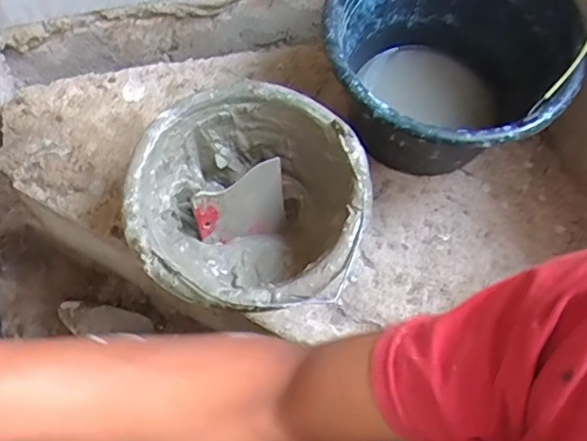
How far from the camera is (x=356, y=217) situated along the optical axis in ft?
1.837

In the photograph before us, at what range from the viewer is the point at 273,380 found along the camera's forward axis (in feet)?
1.207

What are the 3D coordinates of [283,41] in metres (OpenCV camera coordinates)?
(-0.020, -0.347, 1.072)

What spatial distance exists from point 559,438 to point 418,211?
51.3 cm

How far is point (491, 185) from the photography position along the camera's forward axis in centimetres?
76.6

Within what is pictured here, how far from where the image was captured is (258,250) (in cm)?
66.9

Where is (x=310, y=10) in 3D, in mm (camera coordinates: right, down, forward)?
(31, -393, 1042)

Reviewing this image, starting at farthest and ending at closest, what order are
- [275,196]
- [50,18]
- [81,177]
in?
[50,18]
[81,177]
[275,196]

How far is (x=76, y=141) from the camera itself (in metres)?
0.772

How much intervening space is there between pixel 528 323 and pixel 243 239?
44.7 cm

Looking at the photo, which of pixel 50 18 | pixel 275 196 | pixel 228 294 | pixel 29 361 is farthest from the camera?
pixel 50 18

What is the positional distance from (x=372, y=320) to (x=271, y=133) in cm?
26.2

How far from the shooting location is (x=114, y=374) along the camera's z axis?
0.329 metres

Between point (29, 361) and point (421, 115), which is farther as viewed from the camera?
point (421, 115)

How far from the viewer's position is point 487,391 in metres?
0.285

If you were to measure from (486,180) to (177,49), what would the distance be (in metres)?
0.589

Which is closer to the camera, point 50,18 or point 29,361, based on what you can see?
point 29,361

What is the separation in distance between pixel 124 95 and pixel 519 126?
547 millimetres

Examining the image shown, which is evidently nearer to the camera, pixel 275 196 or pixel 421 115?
pixel 275 196

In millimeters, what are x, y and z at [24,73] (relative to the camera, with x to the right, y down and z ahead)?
(-441, -241, 910)

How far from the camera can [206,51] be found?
3.400ft

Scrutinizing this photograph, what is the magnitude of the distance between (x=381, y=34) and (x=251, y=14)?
12.72 inches

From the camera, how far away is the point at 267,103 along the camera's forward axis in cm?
62.7
